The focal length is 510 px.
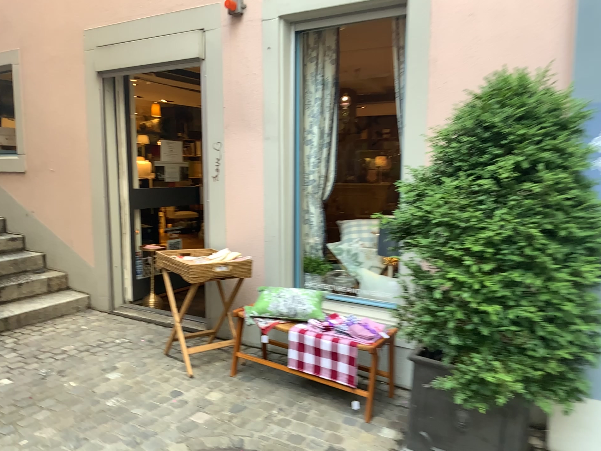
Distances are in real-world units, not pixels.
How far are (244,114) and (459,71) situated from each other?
1567 millimetres

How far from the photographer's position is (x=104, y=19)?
14.9ft

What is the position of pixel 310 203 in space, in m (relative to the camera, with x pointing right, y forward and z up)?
(0.08, 3.83, 0.16)

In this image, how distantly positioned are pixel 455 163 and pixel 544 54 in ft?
3.38

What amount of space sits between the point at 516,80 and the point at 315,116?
1831 mm

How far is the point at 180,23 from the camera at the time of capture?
3969mm

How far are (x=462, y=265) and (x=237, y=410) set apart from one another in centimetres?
160

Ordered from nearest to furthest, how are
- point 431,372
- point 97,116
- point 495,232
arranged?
point 495,232, point 431,372, point 97,116

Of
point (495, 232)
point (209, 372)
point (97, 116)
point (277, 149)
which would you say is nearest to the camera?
point (495, 232)

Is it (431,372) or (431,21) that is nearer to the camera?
(431,372)

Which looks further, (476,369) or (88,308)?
(88,308)

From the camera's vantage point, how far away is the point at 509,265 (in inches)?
74.1

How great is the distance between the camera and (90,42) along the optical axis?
4.49 m

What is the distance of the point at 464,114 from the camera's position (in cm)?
221

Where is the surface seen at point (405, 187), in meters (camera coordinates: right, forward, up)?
(0.50, 2.42, 0.18)

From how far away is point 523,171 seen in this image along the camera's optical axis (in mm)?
2041

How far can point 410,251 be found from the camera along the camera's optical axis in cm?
238

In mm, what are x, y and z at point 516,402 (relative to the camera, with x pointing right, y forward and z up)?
(943, 2213, -774)

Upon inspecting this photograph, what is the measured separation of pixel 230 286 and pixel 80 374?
1.21 metres

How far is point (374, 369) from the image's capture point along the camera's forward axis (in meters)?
3.02

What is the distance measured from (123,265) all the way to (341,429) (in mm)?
2920

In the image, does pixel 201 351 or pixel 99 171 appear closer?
pixel 201 351

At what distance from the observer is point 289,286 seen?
3.72m
